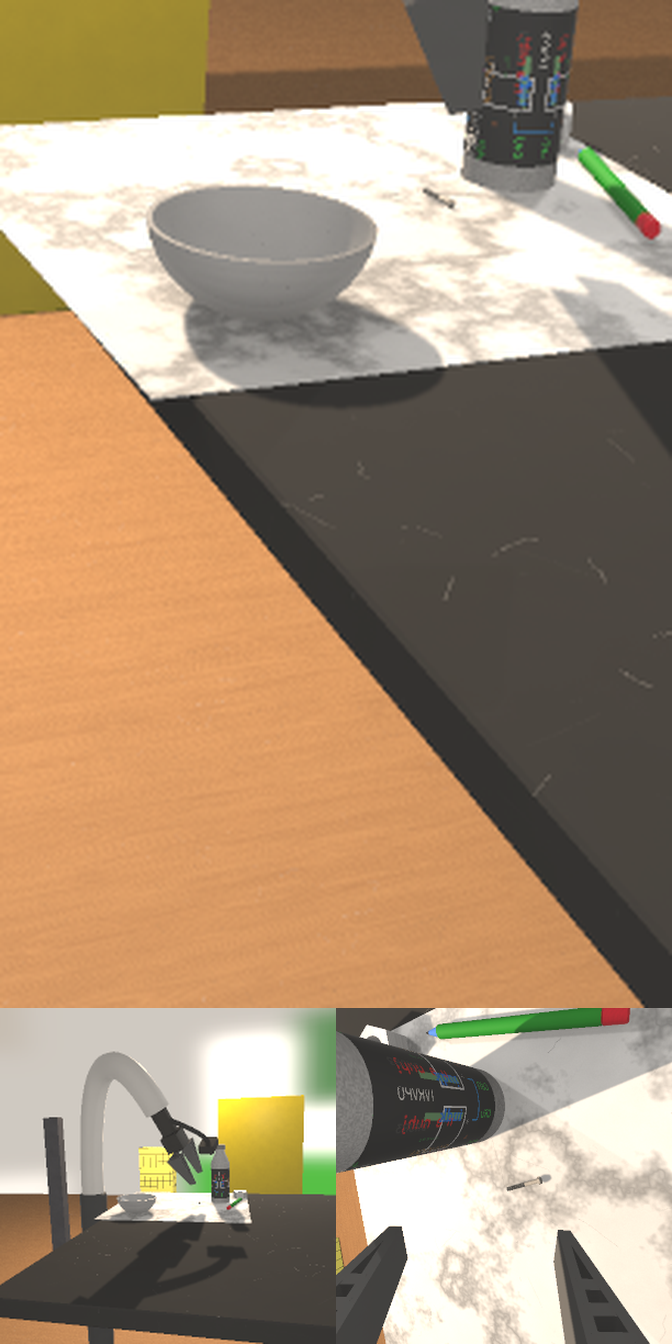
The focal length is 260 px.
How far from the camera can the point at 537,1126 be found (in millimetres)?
171

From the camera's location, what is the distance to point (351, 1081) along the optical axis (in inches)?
3.14

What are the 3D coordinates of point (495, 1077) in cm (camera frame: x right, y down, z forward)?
(-0.6, -7.1, 17.5)

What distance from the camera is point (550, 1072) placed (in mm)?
158

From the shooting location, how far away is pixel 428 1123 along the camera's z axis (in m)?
0.12

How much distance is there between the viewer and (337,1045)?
0.259 feet

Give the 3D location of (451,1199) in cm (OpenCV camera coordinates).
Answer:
(-4.2, 1.6, 21.7)

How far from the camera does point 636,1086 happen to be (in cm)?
13.9

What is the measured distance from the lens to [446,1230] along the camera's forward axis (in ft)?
0.74

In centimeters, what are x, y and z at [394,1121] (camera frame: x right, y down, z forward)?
(-4.2, -2.2, 9.8)

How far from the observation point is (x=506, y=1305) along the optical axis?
0.22 metres

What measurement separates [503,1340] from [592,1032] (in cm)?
22.9

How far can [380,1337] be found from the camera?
1.80 metres
